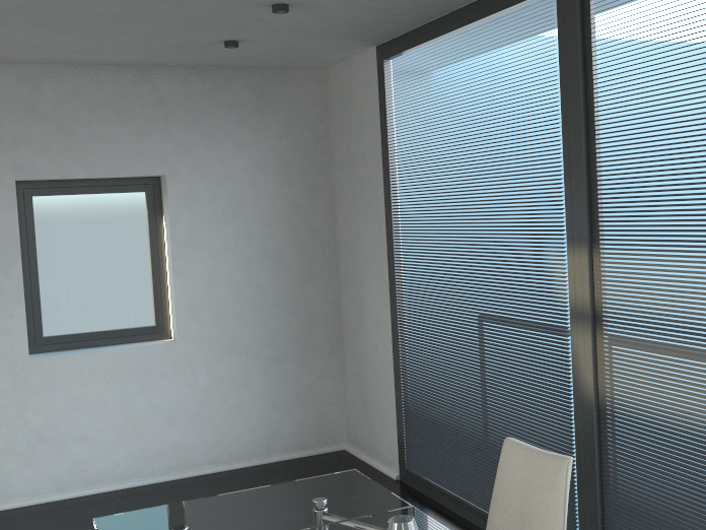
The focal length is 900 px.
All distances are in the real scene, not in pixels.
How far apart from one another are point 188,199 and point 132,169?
400mm

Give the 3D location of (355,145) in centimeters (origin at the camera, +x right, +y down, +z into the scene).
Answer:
(2, -78, 593)

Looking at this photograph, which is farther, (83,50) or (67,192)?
(67,192)

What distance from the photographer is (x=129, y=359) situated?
5.92 metres

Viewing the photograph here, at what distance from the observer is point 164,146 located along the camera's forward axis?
595cm

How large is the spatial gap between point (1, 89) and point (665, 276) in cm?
416

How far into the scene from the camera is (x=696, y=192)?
3.11 m

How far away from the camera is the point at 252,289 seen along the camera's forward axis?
6.21m

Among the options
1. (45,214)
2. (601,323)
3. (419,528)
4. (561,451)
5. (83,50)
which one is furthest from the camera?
(45,214)

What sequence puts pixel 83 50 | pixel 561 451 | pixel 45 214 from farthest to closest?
pixel 45 214 → pixel 83 50 → pixel 561 451

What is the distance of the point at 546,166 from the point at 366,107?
2010 mm

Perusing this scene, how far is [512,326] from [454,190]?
34.0 inches

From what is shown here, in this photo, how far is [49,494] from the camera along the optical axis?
5.77 metres

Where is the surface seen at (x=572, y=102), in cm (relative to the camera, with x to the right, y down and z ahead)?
(92, -68, 370)

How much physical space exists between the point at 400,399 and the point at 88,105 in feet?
8.80

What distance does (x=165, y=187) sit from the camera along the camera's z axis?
19.7 feet

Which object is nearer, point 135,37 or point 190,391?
point 135,37

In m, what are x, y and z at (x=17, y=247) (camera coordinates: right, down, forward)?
(-2.04, -0.11, 5.65)

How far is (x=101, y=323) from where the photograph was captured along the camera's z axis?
6.06m

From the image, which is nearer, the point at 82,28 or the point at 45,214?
the point at 82,28

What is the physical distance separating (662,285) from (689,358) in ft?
0.94

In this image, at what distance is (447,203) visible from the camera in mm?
4829

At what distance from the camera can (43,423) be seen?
226 inches
